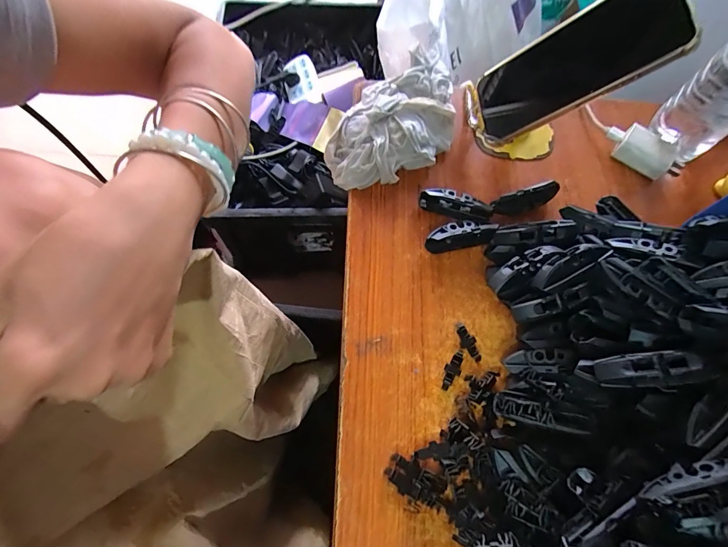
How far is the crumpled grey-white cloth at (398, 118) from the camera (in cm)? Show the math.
Endpoints: (332, 178), (452, 82)
Real size ≈ 16.2 cm
Size in the image = sqrt((452 - 332)^2 + (178 - 82)^2) = 154 px
Focal length ≈ 380 px
Depth = focal length * real size / size in the image = 380 * 16.2 / 154 = 40.0 cm
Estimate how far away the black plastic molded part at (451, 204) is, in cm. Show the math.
Endpoints: (419, 194), (492, 215)
Real size ≈ 7.4 cm
Size in the image = sqrt((492 - 419)^2 + (215 - 194)^2) = 76 px
Depth = focal length * real size / size in the image = 380 * 7.4 / 76 = 37.0 cm
